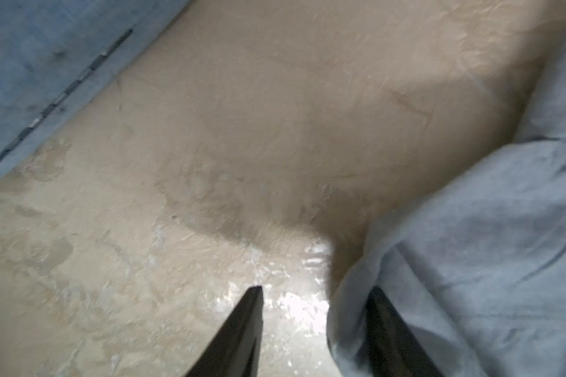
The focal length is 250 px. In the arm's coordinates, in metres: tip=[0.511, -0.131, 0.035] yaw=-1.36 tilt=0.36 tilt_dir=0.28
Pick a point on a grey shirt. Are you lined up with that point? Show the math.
Grey shirt: pixel (523, 269)
Spot straight below the gripper: (312, 272)
Offset right in the picture: about 0.088 m
Offset up in the picture: about 0.007 m
Picture right, in the arm's axes = (cos(yaw), sin(yaw)) = (cos(-1.36), sin(-1.36)) = (0.209, -0.978)
Picture up, in the arm's axes = (-sin(yaw), cos(yaw)) = (0.978, 0.209)
Move = offset right * picture right + offset up * picture up = 0.088 * (0.209, -0.978) + 0.007 * (0.978, 0.209) = (0.025, -0.085) m
New position = tip + move = (0.511, -0.131) + (0.025, -0.085) = (0.536, -0.216) m
Length of the move = sqrt(0.025^2 + (-0.085)^2) = 0.089 m
Lined up (within 0.02 m)? 0.089 >= 0.02, so no
